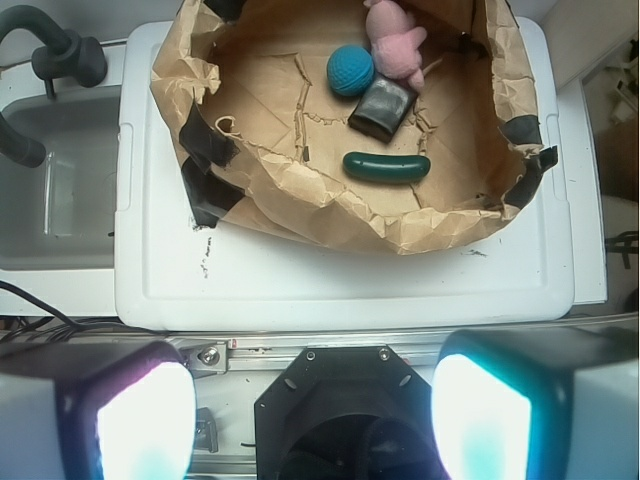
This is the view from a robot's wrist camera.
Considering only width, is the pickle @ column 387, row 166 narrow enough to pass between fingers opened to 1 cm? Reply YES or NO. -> NO
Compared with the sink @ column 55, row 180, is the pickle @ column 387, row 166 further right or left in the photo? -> right
